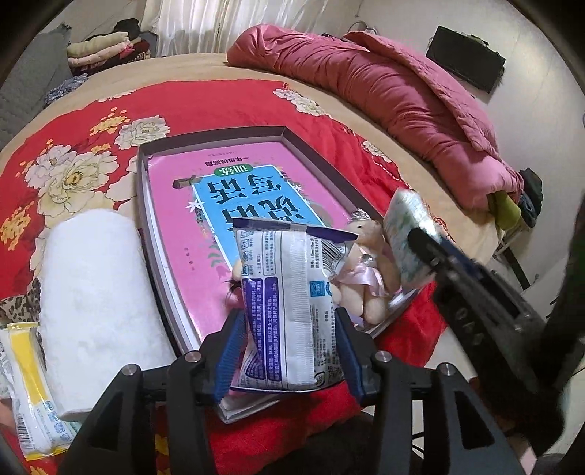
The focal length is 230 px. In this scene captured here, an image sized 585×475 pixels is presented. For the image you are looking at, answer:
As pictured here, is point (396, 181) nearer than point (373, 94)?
Yes

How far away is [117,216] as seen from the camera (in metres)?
0.119

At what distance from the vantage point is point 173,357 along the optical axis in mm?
99

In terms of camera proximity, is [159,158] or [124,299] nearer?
[124,299]

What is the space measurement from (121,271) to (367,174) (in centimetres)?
36.4

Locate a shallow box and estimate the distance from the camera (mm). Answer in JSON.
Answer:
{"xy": [216, 136], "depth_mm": 269}

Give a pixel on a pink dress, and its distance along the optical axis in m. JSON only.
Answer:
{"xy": [366, 270], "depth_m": 0.179}

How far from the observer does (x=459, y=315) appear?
76mm

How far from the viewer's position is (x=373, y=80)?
517 millimetres

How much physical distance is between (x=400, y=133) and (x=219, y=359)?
2.244ft

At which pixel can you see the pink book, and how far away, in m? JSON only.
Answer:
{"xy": [176, 205], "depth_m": 0.207}

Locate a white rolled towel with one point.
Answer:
[95,292]

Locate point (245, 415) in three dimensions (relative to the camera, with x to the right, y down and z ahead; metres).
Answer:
(-0.024, 0.088, 0.099)

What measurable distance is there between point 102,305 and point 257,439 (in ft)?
0.432

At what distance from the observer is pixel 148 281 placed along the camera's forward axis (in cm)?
12.4

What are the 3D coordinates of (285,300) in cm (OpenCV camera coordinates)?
(-0.2, 2.2, 10.5)

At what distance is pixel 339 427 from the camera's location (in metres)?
0.159

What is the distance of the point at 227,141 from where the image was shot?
0.282 m

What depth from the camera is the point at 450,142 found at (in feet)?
1.285

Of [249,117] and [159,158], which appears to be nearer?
[159,158]

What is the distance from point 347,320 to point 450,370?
0.054 metres
